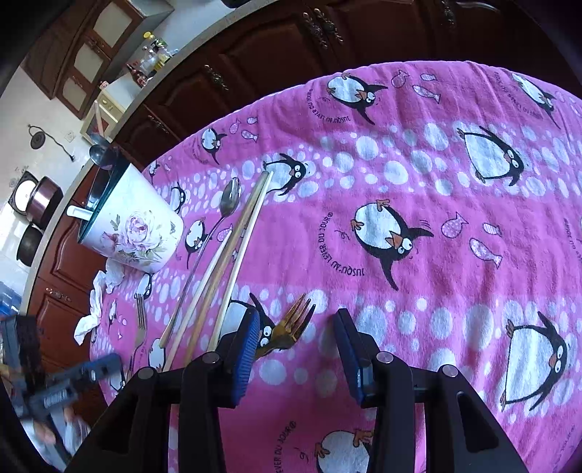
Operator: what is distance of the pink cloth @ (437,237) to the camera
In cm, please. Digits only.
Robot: 11.4
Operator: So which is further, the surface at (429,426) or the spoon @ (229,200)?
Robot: spoon @ (229,200)
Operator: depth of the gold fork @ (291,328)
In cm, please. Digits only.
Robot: 13.4
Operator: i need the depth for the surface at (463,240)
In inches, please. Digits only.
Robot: 4.1
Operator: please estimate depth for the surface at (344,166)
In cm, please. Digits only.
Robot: 17.4
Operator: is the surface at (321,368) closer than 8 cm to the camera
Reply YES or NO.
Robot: NO
